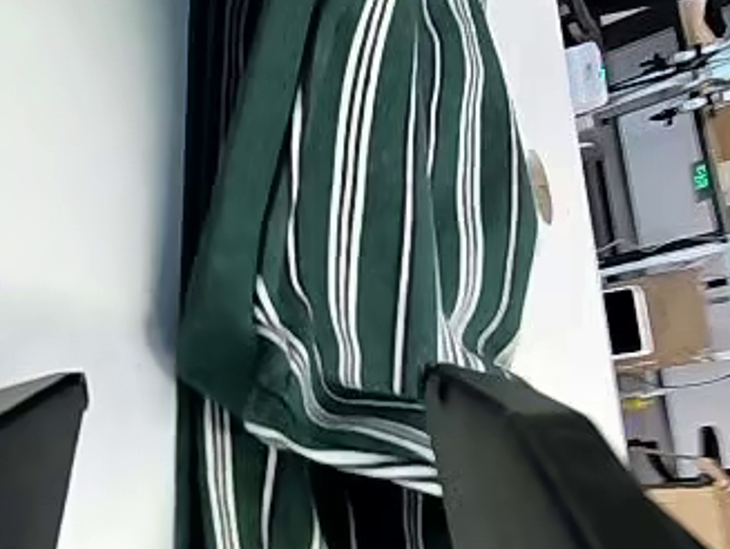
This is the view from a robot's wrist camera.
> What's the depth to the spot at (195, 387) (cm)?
approximately 14.5 cm
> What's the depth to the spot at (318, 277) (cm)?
approximately 16.4 cm
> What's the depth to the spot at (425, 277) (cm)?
approximately 20.4 cm
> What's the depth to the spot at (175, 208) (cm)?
approximately 16.0 cm
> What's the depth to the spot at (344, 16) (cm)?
approximately 16.5 cm
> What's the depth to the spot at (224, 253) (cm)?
approximately 14.5 cm
